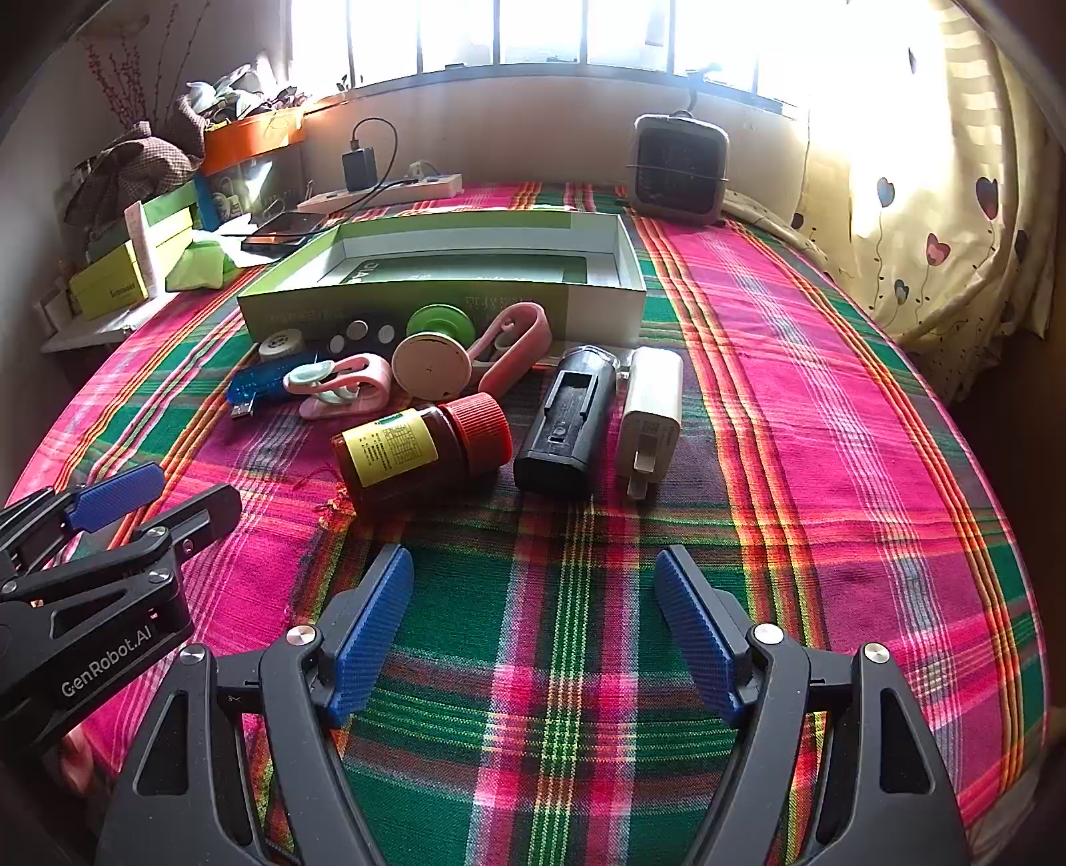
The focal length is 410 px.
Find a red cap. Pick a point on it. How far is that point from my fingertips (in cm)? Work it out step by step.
Where the fingertips would meet: pixel (533, 560), depth ≈ 12.9 cm
Red cap: pixel (479, 419), depth ≈ 13.2 cm
Ahead = object depth - fingertip depth = 13.2 - 12.9 = 0.3 cm
Right of the fingertips ≈ -1.8 cm
Down from the fingertips ≈ -4.6 cm
Distance = √(ahead² + right² + down²) = √(0.3² + (-1.8)² + (-4.6)²) = 4.9 cm
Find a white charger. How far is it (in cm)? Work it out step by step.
Position in the image: (649, 434)
Edges: (622, 419), (680, 429)
Size in the image = √((680 - 622)² + (429 - 419)²) = 59 px
True size ≈ 1.9 cm
Distance from the camera = focal length · true size / size in the image = 410 · 1.9 / 59 = 13.2 cm
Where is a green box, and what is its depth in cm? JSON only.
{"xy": [479, 262], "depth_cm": 28.8}
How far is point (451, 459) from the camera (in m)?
0.13
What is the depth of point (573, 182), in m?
0.57
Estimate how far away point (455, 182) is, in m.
0.49
